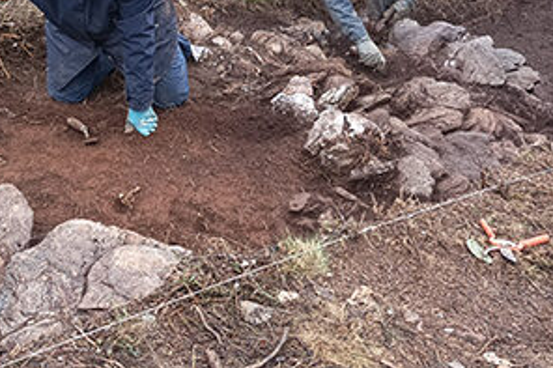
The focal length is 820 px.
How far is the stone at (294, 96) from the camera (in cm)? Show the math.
Endpoints: (270, 99), (315, 99)
Actual span ≈ 25.2 cm
Span in pixels = 315 - 270 = 45 px
Distance = focal length * actual span / span in pixels = 820 * 25.2 / 45 = 459.2 cm
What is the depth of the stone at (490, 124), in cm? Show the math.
Endpoints: (465, 116), (524, 133)
Actual span ≈ 33.8 cm
Span in pixels = sqrt((524 - 465)^2 + (133 - 116)^2) = 61 px
Distance = focal length * actual span / span in pixels = 820 * 33.8 / 61 = 454.4 cm
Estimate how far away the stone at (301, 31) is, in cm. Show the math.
Endpoints: (281, 26), (328, 38)
Actual span ≈ 32.5 cm
Span in pixels = sqrt((328 - 281)^2 + (38 - 26)^2) = 49 px
Distance = focal length * actual span / span in pixels = 820 * 32.5 / 49 = 543.9 cm
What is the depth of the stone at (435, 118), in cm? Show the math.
Endpoints: (410, 116), (463, 123)
Actual span ≈ 29.8 cm
Span in pixels = sqrt((463 - 410)^2 + (123 - 116)^2) = 53 px
Distance = focal length * actual span / span in pixels = 820 * 29.8 / 53 = 461.1 cm
